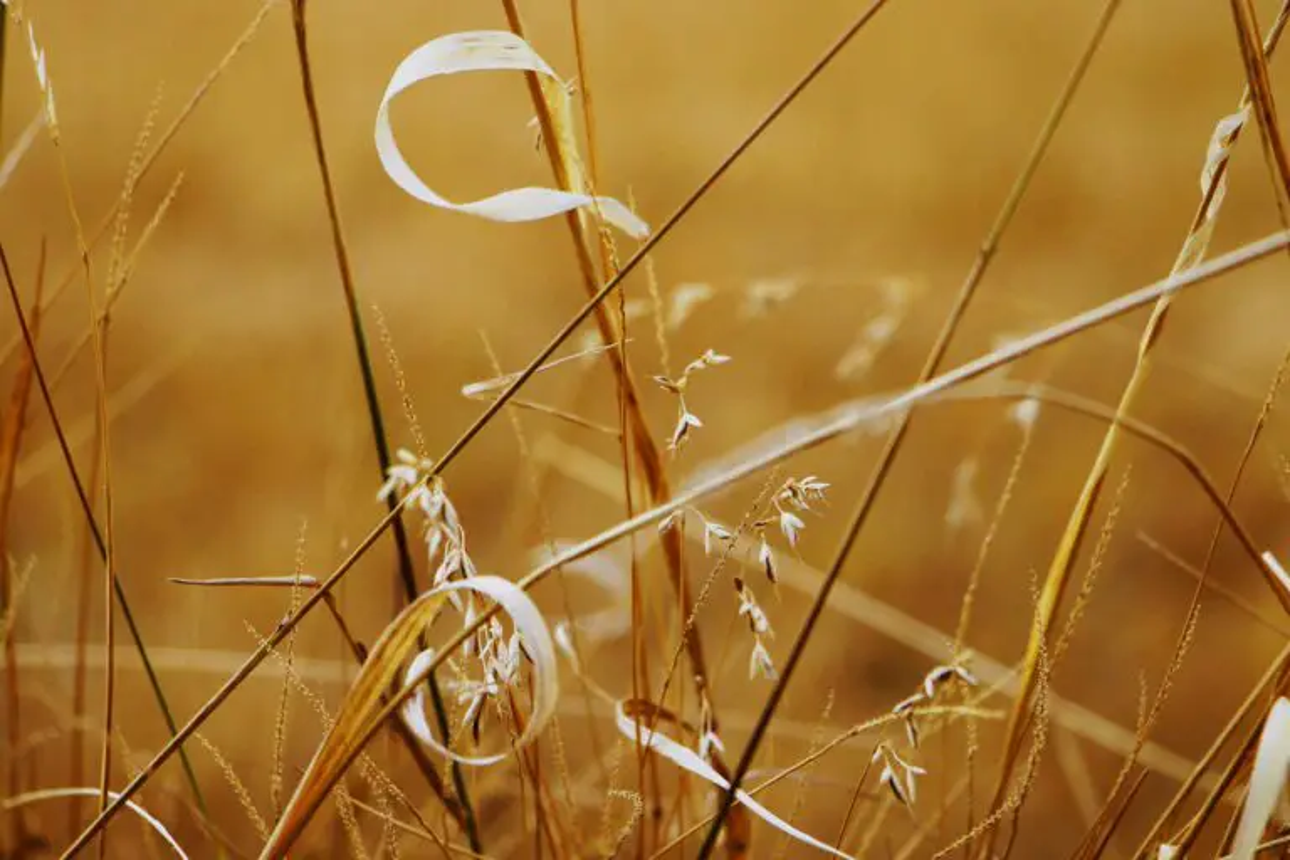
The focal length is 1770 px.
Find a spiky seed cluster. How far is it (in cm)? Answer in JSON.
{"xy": [450, 570], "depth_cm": 37.4}
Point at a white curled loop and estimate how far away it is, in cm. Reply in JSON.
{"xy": [484, 61], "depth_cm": 36.1}
